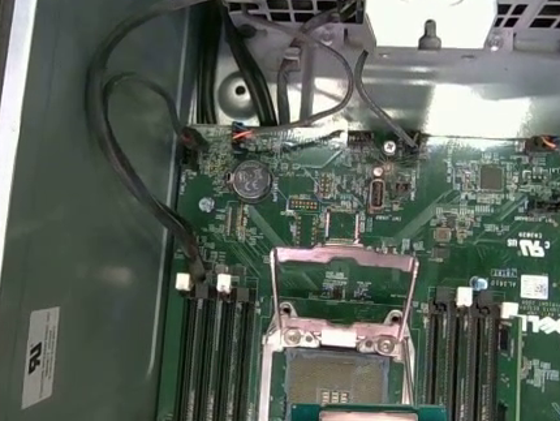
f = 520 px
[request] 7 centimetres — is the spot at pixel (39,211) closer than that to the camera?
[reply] No.
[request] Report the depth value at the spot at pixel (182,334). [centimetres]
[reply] 26.5
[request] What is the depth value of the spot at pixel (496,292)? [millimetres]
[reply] 252
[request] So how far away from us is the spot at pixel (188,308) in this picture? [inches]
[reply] 10.5
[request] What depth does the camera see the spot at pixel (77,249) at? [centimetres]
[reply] 18.4
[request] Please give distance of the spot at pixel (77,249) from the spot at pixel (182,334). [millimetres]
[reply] 97
